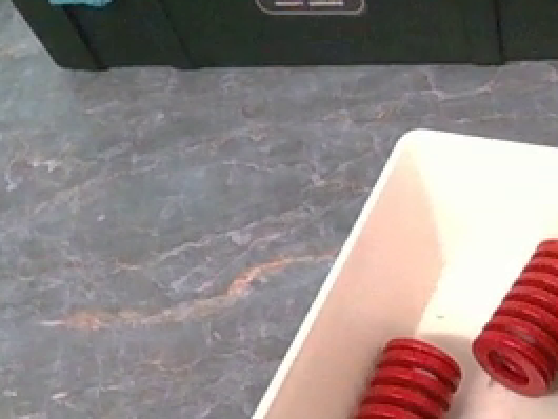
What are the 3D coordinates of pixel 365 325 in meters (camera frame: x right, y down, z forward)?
(0.030, 0.040, 0.291)

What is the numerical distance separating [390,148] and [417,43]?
6.2 cm

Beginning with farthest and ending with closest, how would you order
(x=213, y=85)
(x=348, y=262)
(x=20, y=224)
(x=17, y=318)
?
1. (x=213, y=85)
2. (x=20, y=224)
3. (x=17, y=318)
4. (x=348, y=262)

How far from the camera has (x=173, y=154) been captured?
44.6 centimetres

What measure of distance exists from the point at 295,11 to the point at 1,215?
7.72 inches

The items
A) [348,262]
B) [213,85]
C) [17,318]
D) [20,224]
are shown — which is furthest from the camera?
[213,85]

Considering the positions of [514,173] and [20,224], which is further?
[20,224]

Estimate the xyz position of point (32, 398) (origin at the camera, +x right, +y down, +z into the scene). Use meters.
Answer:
(-0.107, 0.082, 0.365)

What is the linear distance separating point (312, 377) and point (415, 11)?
21.1cm

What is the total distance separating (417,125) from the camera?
0.41 metres

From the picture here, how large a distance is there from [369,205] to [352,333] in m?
0.04

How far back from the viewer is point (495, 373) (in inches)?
11.64

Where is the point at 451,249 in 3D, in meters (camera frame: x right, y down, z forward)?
(0.071, 0.016, 0.336)

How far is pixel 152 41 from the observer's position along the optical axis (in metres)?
0.48

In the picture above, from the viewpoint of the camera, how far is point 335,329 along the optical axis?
27.4cm

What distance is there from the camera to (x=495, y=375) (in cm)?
29.6

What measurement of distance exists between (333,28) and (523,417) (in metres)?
0.23

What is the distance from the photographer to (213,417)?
0.33 meters

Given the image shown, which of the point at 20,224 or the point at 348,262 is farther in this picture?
the point at 20,224

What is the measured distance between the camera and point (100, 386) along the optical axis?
0.36 meters

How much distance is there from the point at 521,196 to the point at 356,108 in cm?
14.6

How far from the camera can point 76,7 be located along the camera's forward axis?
18.53 inches

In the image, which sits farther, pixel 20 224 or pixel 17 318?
pixel 20 224
